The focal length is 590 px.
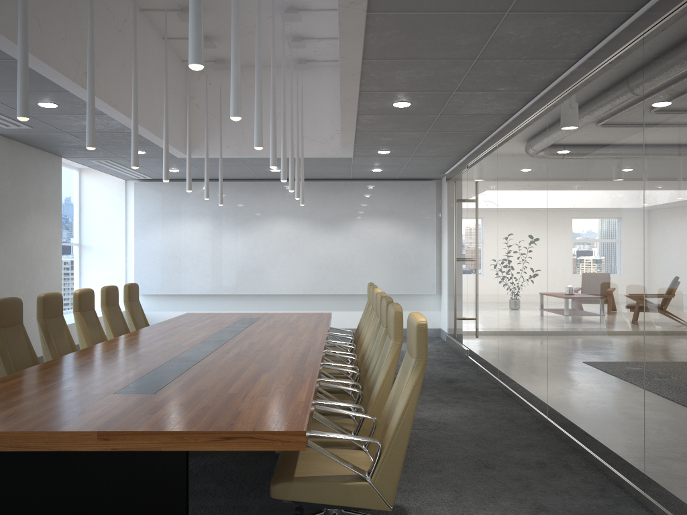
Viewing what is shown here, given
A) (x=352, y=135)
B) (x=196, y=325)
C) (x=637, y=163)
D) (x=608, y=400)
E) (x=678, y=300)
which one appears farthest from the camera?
(x=352, y=135)

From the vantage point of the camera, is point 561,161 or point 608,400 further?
point 561,161

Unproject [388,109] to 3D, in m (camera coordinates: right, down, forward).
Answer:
(0.52, -1.73, 6.98)

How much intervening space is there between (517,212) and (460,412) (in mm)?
2507

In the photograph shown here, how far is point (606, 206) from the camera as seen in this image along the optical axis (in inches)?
190

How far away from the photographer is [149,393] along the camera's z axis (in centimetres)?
381

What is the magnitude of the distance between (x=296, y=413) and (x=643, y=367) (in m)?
2.56

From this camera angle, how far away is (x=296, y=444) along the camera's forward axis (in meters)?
2.97

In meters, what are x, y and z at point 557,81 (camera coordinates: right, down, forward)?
(2.10, -1.73, 5.85)

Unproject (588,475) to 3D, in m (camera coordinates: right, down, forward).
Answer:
(1.97, 1.76, 4.80)

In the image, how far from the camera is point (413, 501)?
4301 millimetres

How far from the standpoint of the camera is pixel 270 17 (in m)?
7.97

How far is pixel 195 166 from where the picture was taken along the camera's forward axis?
444 inches

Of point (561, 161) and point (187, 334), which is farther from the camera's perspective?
point (187, 334)

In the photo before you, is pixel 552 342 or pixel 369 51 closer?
pixel 369 51

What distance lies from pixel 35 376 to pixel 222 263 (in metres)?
8.70

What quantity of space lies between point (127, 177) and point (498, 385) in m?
8.90

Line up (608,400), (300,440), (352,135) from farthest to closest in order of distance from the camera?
(352,135)
(608,400)
(300,440)

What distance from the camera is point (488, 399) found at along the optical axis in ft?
24.2

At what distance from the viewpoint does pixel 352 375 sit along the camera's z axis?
21.2 ft

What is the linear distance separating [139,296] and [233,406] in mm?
10490

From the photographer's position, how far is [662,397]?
3977mm

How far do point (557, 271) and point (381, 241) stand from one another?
7236 millimetres
